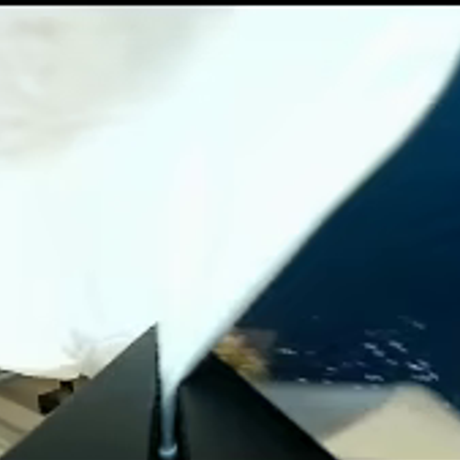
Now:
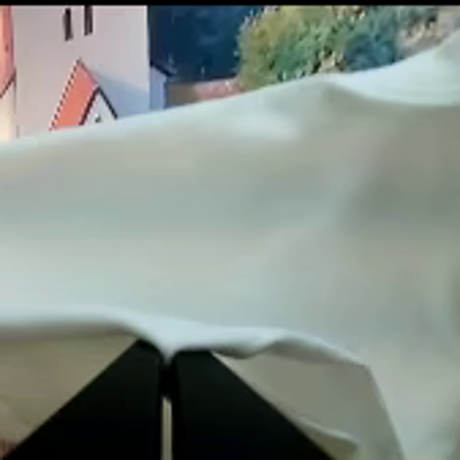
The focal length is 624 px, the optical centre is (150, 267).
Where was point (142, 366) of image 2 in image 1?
on the gripper
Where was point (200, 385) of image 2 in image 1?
on the gripper
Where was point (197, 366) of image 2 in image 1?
on the gripper
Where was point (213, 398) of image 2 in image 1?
on the gripper
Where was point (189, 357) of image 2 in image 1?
on the gripper
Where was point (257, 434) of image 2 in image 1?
on the gripper
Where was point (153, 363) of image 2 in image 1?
on the gripper
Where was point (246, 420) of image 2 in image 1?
on the gripper
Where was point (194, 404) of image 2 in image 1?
on the gripper
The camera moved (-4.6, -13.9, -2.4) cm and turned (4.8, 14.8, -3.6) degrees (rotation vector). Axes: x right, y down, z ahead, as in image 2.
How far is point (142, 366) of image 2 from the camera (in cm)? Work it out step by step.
In image 1: it moves with the camera, so can't triangulate
Depth by eye ≈ 13.6 cm
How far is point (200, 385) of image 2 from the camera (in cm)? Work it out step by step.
In image 1: it moves with the camera, so can't triangulate
Depth by eye ≈ 12.6 cm
